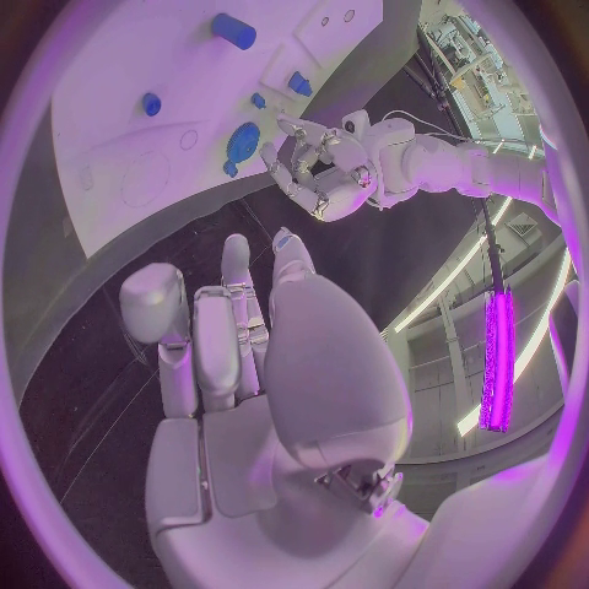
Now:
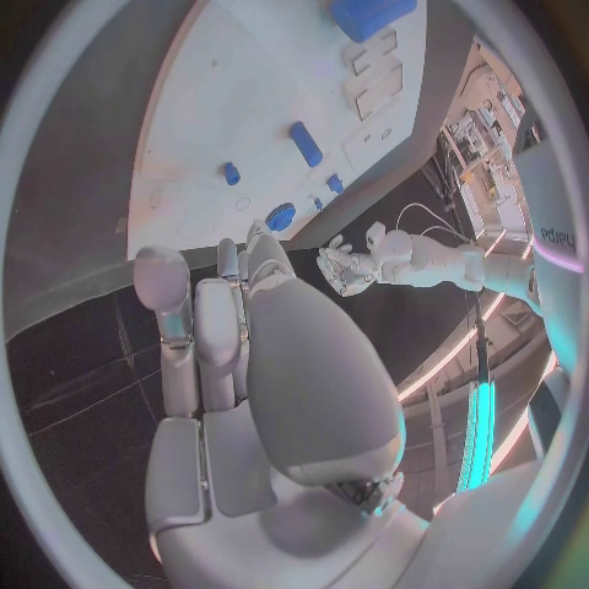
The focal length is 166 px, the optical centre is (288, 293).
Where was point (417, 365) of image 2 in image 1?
[427, 279]
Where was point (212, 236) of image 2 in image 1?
[168, 190]
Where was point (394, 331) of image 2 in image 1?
[399, 248]
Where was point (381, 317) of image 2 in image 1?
[383, 234]
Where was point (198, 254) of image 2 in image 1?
[160, 220]
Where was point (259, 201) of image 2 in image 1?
[209, 130]
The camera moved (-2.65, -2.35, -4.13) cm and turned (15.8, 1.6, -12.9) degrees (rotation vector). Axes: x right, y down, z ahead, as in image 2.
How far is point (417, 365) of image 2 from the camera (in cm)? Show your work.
Same point in image 1: (427, 279)
Lens distortion: too large to triangulate
Estimated depth ~ 85.0 cm
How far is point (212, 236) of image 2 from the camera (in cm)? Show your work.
Same point in image 1: (168, 190)
Lens distortion: too large to triangulate
Estimated depth ~ 24.3 cm
